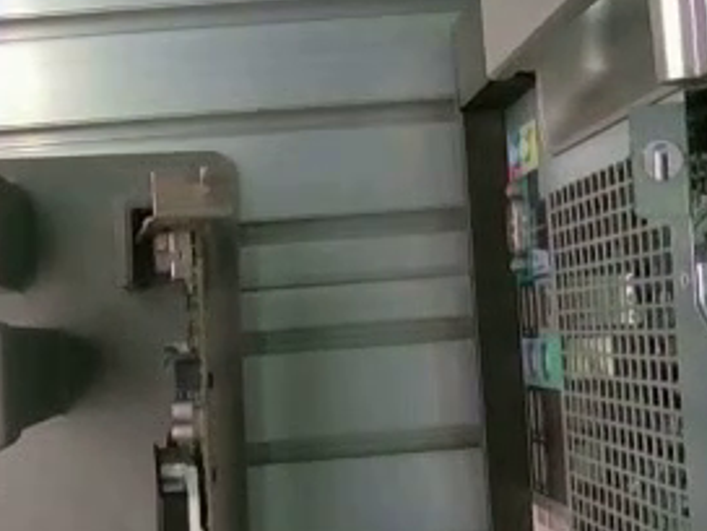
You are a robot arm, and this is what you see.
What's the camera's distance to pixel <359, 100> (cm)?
38 cm

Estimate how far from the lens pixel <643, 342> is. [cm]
26 cm

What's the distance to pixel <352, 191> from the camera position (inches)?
15 in

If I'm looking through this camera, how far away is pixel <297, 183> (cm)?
37 cm

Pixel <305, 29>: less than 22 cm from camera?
No

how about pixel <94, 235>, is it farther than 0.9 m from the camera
No

